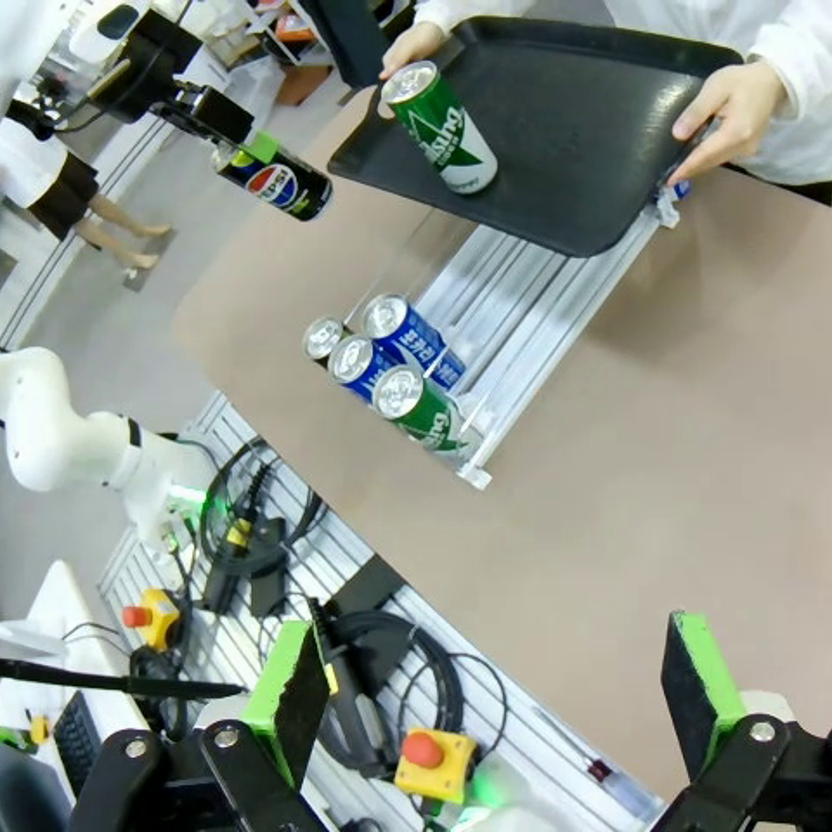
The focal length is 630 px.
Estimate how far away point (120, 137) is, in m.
3.377
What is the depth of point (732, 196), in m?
0.661
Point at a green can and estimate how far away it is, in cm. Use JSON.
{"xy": [408, 399], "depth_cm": 54.6}
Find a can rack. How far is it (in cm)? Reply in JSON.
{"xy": [508, 302], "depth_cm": 71.6}
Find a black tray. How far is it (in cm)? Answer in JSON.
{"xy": [572, 104], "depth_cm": 57.1}
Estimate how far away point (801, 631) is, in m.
0.483
